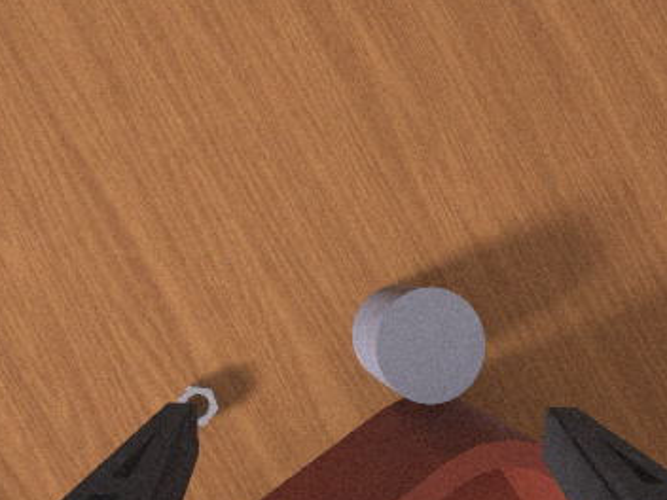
Prompt: need distance the nut at pixel <211, 398> to the cylinder at pixel <419, 341>
(Unit: metres)
Response: The cylinder at pixel <419, 341> lies at a distance from the nut at pixel <211, 398> of about 0.077 m.

Prompt: Taking the cylinder at pixel <419, 341> as the reference, how far behind it is point <347, 23> in depth? (Unit: metres)
Response: Relative to the camera, point <347, 23> is deeper than the cylinder at pixel <419, 341> by 0.034 m.

Prompt: How far is the nut at pixel <211, 398> from me, looking through this camera? (Unit: metres)
Response: The distance between the camera and the nut at pixel <211, 398> comes out to 0.203 m.

Prompt: how far apart point <463, 108> and point <160, 266>
(Unit: metres)
Response: The distance of point <463, 108> from point <160, 266> is about 0.137 m.

